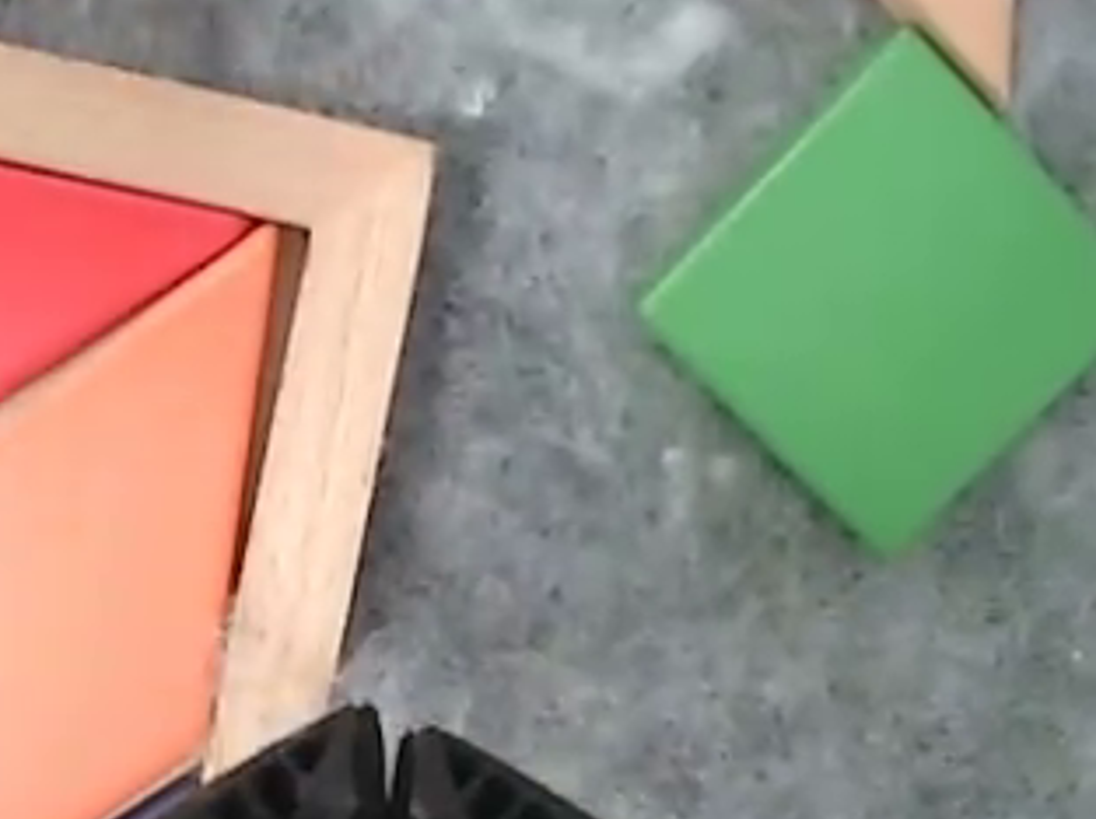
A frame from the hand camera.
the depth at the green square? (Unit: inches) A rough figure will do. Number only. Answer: 6
